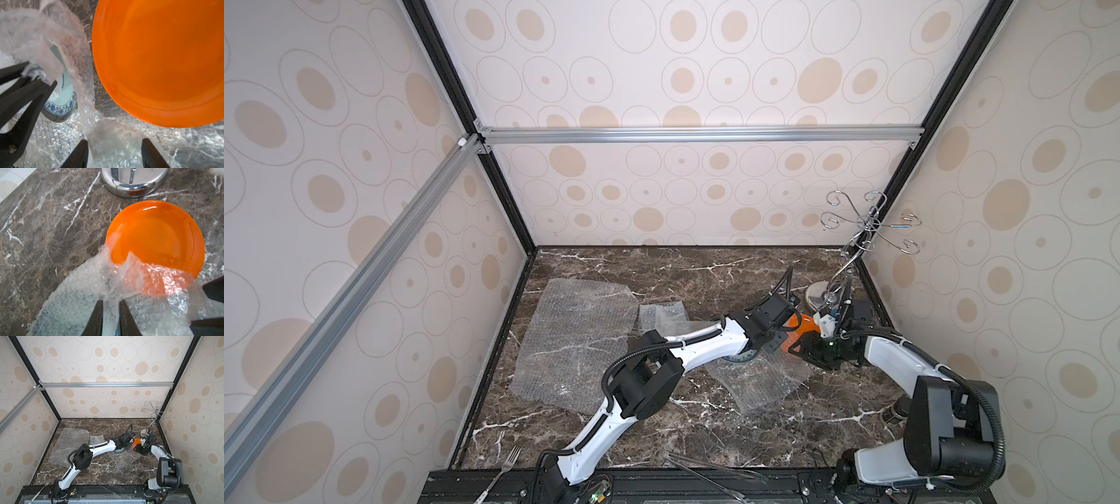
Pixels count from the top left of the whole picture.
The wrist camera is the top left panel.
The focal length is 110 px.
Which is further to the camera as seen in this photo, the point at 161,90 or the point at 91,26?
the point at 91,26

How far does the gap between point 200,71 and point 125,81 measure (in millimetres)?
70

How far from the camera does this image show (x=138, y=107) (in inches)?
4.63

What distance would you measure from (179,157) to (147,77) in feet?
0.29

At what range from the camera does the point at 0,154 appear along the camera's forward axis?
0.09m

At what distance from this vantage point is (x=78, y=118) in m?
0.20

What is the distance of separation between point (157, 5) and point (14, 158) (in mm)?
183

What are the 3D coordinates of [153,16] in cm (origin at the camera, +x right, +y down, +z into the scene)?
(4.0, -6.0, 10.4)

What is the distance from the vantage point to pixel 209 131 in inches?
4.00

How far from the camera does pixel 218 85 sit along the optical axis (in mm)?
83

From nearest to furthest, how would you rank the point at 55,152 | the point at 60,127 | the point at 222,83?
the point at 222,83 → the point at 60,127 → the point at 55,152

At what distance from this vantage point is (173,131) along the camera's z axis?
11.8 cm

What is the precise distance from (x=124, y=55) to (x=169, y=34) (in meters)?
0.05

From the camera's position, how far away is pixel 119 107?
151mm

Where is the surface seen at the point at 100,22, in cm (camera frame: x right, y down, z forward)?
(-1.3, -6.5, 12.5)

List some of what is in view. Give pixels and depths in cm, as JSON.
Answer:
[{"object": "pale plate", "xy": [66, 93], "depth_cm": 20.2}]

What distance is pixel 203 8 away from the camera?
0.08m

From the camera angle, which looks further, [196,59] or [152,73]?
[152,73]
